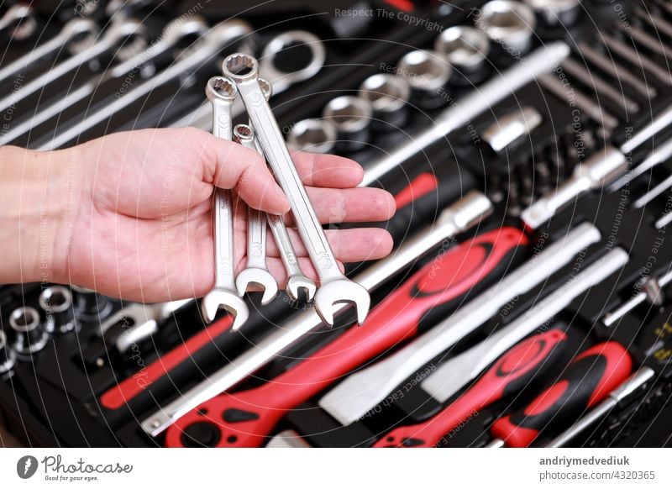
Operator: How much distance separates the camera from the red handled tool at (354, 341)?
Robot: 86.8 centimeters
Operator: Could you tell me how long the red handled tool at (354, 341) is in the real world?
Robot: 23.0 centimeters
